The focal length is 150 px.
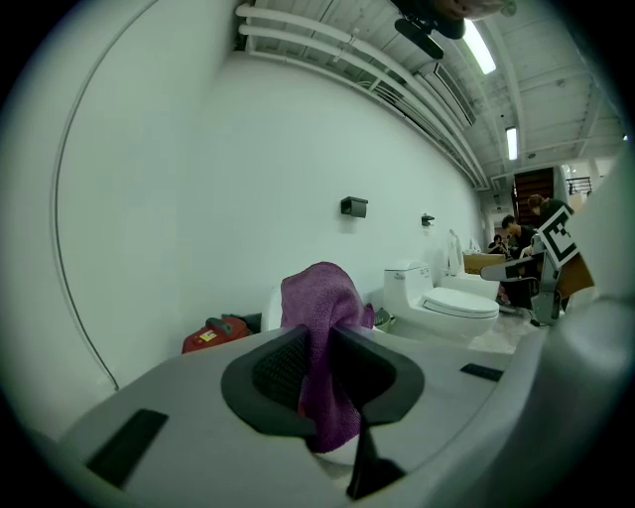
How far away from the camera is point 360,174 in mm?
1141

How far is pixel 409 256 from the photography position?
1.412m

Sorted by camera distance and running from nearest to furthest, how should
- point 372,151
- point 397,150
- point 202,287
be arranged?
point 202,287, point 372,151, point 397,150

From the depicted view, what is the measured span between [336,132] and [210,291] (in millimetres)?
1479

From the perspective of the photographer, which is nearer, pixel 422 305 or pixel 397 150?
pixel 422 305

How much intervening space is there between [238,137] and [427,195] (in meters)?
2.081

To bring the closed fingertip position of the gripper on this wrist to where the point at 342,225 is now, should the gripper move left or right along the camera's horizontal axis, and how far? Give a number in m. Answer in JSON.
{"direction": "right", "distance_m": 0.185}

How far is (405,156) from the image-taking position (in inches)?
56.14

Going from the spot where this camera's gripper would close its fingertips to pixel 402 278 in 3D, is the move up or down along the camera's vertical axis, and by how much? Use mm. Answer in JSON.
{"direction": "down", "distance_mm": 113}

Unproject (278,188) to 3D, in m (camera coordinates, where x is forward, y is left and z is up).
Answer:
(0.882, 0.237, 0.403)

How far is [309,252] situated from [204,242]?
627 millimetres

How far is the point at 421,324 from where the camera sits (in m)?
0.758

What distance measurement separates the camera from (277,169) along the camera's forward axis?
87.4cm

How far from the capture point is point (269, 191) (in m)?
0.862

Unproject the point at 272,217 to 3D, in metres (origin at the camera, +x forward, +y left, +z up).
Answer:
(0.875, 0.265, 0.209)

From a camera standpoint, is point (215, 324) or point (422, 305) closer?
point (215, 324)

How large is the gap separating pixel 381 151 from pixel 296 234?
1.224 meters

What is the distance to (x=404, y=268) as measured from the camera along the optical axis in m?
0.887

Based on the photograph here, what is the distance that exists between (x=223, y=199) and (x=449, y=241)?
7.457 feet

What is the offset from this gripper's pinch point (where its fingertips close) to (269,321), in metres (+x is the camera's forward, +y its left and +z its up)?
(0.364, 0.168, -0.185)

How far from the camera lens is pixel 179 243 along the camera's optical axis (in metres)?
0.663

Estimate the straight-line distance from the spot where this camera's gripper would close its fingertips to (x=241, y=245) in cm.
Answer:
83.0

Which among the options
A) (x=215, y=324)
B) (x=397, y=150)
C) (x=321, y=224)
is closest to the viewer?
(x=215, y=324)

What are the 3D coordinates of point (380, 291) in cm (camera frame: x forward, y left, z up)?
(123.8, -56.4, -34.3)

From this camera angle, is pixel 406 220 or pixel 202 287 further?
pixel 406 220

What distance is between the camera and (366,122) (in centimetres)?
119.4

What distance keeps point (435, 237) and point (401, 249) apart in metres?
0.809
